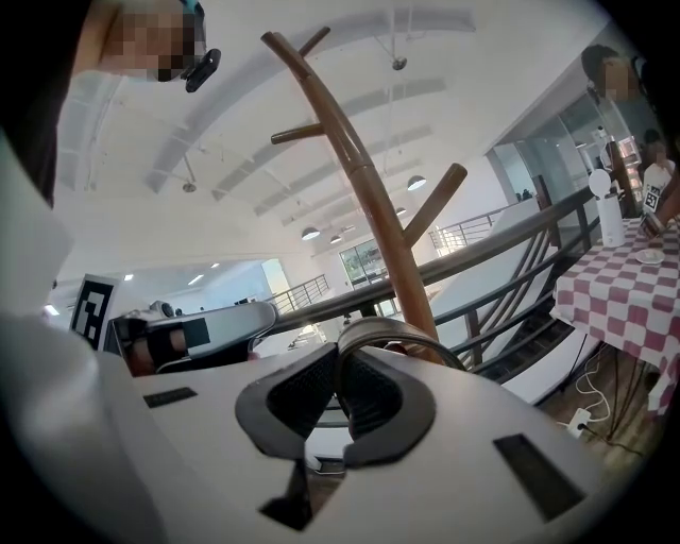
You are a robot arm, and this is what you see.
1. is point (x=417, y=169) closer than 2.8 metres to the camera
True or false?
false
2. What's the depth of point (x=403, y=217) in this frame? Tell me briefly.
Roughly 5.83 metres.
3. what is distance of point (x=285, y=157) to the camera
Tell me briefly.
2.95 metres, roughly.
